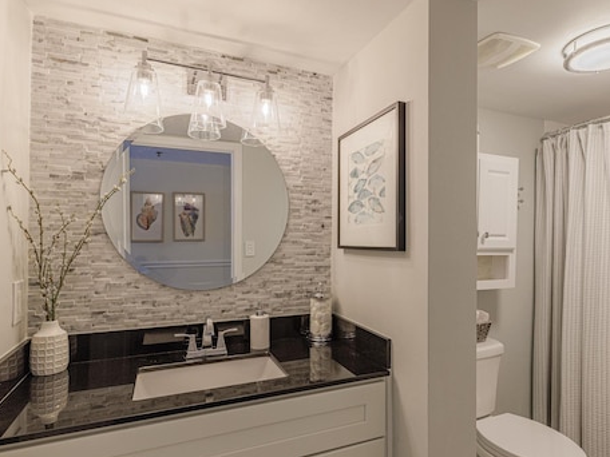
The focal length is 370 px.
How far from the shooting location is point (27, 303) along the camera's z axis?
4.84ft

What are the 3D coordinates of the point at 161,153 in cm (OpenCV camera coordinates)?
(-60, -32, 168)

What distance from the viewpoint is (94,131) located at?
5.28 feet

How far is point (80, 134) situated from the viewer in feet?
5.23

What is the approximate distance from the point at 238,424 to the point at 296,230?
954 mm

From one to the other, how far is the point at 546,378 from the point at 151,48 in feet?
9.25

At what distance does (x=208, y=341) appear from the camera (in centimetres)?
160

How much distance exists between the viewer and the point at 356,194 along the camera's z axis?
1.63 meters

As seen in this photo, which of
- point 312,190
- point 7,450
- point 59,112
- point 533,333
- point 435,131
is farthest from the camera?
point 533,333

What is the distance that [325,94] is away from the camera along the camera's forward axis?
1928mm

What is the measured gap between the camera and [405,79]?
1324 mm

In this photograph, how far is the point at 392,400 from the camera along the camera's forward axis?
135 cm

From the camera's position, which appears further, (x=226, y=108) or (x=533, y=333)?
(x=533, y=333)

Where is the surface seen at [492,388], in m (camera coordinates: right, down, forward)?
(1.02, 0.87, 1.87)

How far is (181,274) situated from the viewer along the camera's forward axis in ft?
5.55

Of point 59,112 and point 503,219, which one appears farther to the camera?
point 503,219

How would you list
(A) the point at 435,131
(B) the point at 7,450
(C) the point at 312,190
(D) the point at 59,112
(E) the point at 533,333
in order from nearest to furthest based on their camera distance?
1. (B) the point at 7,450
2. (A) the point at 435,131
3. (D) the point at 59,112
4. (C) the point at 312,190
5. (E) the point at 533,333

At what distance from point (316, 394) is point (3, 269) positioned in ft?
3.52

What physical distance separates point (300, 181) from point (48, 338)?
3.84 ft

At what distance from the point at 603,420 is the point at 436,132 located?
1.93 meters

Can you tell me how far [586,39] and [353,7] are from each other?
3.18 ft

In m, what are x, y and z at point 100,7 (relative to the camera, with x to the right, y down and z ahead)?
(-0.73, -0.80, 1.47)
